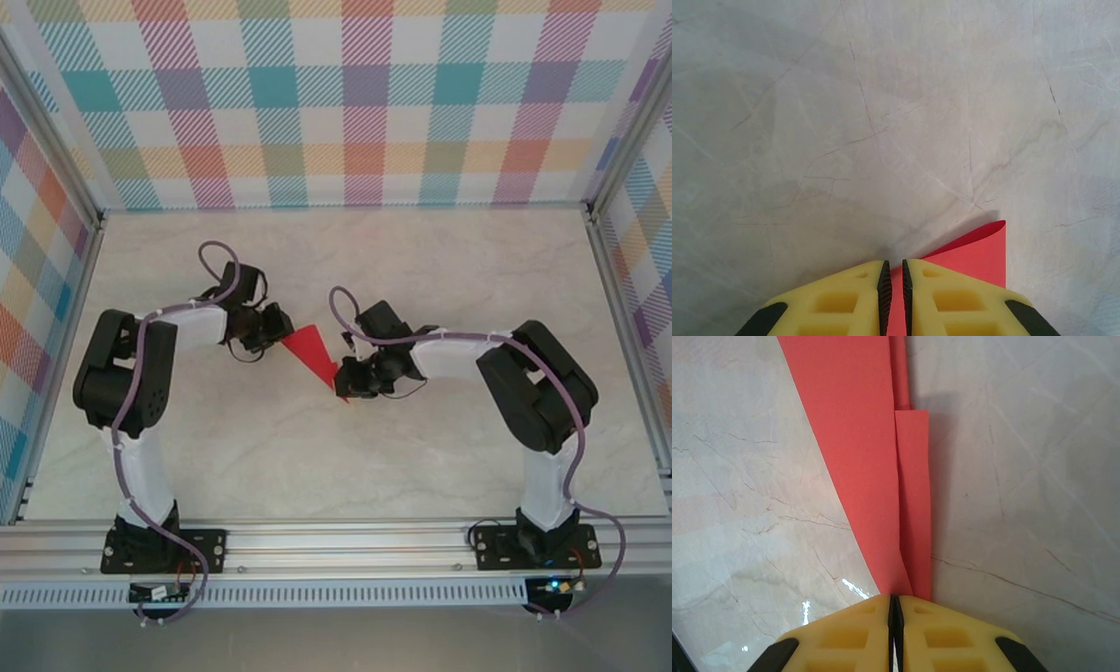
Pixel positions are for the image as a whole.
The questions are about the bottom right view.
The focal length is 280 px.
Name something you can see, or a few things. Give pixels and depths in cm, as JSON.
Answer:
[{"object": "paper", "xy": [860, 455], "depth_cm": 8.6}]

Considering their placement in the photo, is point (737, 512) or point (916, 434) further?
point (737, 512)

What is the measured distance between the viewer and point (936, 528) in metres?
0.079

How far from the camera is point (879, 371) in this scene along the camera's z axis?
0.075 metres

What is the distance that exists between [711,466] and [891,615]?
0.477 feet

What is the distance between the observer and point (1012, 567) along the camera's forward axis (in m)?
0.068

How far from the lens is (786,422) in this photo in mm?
110

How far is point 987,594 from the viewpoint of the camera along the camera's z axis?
74mm

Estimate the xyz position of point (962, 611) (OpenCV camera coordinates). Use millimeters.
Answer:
(20, 31, 80)

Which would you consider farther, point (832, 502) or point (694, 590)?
point (694, 590)

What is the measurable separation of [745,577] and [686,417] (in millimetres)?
104

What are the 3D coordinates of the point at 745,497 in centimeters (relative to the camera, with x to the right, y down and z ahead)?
(-7.8, -0.4, 14.4)

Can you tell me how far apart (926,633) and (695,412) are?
0.174 metres

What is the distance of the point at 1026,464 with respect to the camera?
62 mm

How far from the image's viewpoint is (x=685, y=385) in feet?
0.521

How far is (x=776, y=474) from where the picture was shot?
4.79 inches

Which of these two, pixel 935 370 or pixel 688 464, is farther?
pixel 688 464

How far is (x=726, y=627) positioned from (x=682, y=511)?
9.3cm
